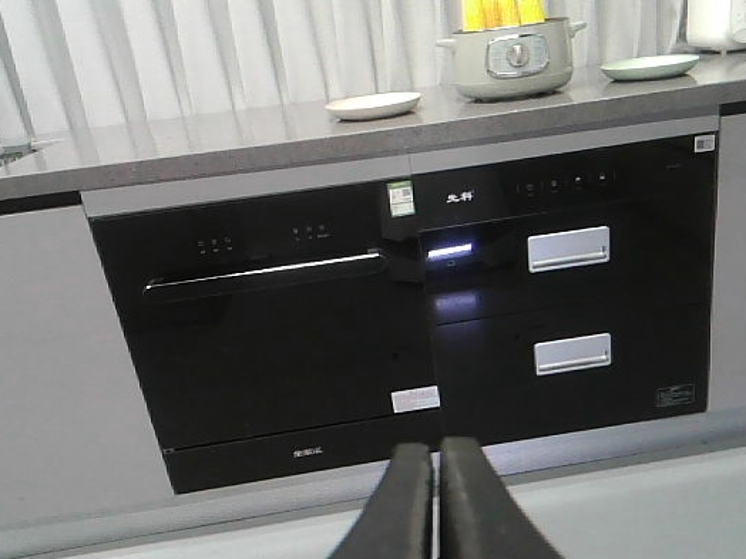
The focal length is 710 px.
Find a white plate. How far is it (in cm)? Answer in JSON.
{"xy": [380, 107], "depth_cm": 135.6}
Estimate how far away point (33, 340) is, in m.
1.343
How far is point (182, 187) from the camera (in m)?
1.271
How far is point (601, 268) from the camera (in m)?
1.427
